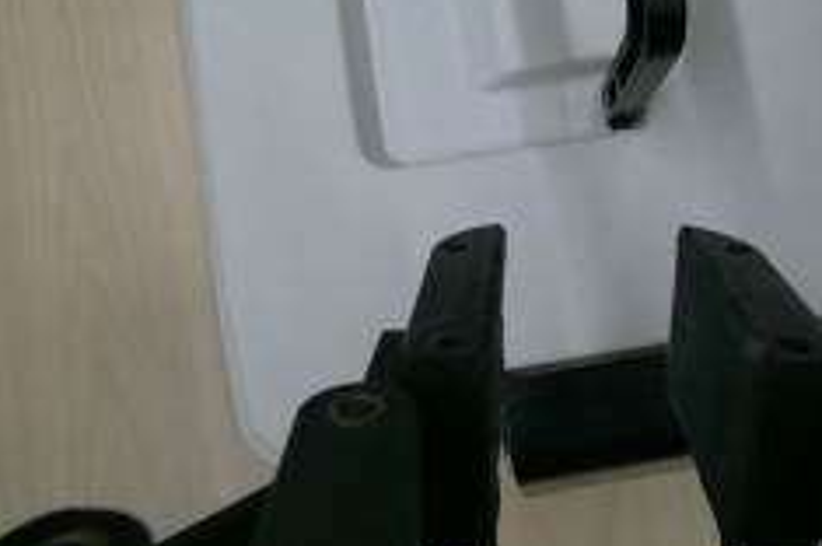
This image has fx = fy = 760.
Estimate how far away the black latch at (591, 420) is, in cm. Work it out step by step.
Physical span ≈ 2.3 cm
Opposite edges: (580, 358), (601, 471)
Span in the image = √((601 − 580)² + (471 − 358)²) = 115 px
Distance = focal length × physical span ÷ span in the image = 760 × 2.3 ÷ 115 = 15.2 cm
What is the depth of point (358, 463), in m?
0.063
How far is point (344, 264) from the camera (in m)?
0.153
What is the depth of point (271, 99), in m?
0.157
